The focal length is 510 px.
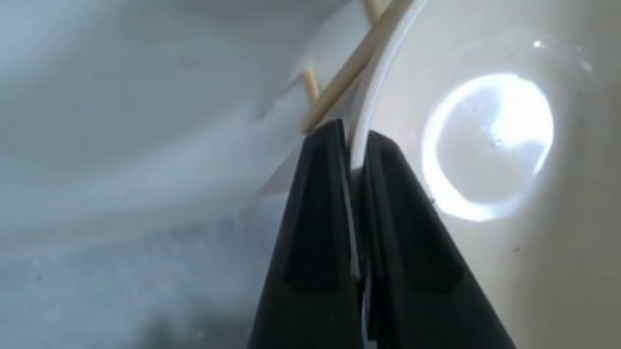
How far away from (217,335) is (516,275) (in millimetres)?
673

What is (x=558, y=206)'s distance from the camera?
0.18 meters

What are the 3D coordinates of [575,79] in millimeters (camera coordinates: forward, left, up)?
(169, -89, 32)

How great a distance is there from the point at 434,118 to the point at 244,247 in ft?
2.24

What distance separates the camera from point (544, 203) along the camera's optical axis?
0.585 feet

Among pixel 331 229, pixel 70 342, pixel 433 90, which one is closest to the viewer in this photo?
pixel 331 229

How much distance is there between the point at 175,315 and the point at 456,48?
70.4cm

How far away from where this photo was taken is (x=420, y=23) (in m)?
0.13

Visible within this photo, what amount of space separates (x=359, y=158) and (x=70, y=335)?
72.7 cm

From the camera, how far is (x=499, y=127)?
0.562 feet

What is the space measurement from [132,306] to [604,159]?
70.2 centimetres

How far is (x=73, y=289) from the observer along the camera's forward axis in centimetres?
71.9

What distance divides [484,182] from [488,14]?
0.06m

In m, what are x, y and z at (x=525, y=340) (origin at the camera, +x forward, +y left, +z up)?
(0.162, -0.069, -0.053)

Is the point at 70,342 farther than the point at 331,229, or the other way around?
the point at 70,342

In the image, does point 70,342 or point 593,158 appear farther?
point 70,342

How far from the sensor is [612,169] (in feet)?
0.57

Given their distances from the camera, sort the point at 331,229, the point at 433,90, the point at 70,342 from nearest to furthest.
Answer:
the point at 331,229 → the point at 433,90 → the point at 70,342

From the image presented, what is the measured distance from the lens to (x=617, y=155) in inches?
6.84

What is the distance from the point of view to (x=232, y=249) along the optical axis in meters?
0.81

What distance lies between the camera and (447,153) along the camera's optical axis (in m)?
0.17

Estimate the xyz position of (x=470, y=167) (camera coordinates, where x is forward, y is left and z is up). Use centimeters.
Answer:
(17.2, -5.4, 0.2)

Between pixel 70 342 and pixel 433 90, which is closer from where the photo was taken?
pixel 433 90
